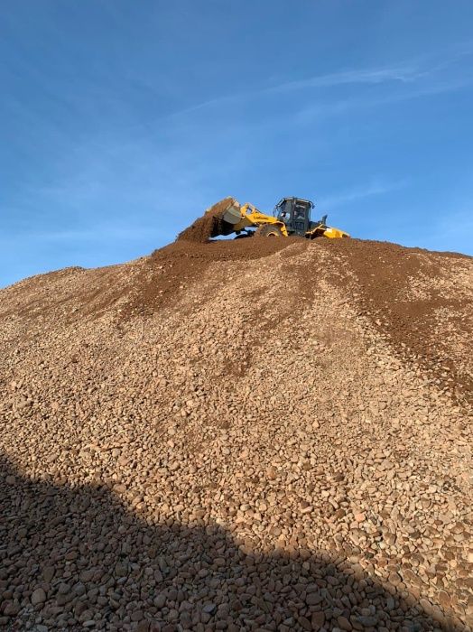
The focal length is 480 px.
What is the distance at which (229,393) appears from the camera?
323 inches

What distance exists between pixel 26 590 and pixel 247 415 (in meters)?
3.68

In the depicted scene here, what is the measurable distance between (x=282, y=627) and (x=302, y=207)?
1742 cm

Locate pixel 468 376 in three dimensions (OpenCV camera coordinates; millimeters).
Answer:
(3942, 1022, 8242)

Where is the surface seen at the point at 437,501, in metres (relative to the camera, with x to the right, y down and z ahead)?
(2.42, 2.24, 5.84)

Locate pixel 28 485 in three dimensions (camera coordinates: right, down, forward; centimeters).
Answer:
(-290, 236, 675)

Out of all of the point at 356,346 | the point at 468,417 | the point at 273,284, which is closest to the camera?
the point at 468,417

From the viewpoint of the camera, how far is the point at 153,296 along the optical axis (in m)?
12.3

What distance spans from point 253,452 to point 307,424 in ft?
3.33

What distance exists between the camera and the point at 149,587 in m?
5.04

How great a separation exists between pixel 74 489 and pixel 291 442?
3.05m

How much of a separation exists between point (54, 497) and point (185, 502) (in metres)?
1.83

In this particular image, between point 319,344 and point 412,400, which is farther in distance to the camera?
point 319,344

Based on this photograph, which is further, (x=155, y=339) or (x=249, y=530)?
(x=155, y=339)

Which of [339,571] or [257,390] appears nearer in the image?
[339,571]

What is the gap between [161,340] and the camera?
1017 cm

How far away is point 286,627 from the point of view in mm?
4473

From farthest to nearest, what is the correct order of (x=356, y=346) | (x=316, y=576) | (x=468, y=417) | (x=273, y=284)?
1. (x=273, y=284)
2. (x=356, y=346)
3. (x=468, y=417)
4. (x=316, y=576)

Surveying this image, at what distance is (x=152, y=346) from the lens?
32.9 ft

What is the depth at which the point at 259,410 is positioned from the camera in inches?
303

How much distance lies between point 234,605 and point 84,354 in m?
6.66

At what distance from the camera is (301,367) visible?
8664 millimetres

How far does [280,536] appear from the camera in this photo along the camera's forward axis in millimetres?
5500
